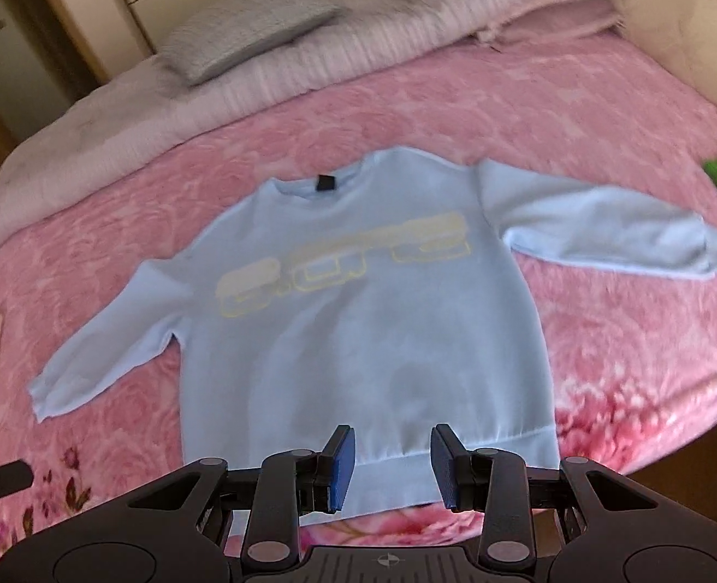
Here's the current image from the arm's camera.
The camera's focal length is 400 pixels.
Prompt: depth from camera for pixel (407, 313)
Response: about 0.452 m

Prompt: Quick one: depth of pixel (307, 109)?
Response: about 0.757 m

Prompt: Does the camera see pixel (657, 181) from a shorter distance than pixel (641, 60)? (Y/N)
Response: Y

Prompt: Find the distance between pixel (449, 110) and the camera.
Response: about 0.669 m

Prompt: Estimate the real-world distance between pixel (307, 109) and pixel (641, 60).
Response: about 0.787 m

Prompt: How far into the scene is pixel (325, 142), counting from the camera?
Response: about 0.682 m

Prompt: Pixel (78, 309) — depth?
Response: about 0.623 m

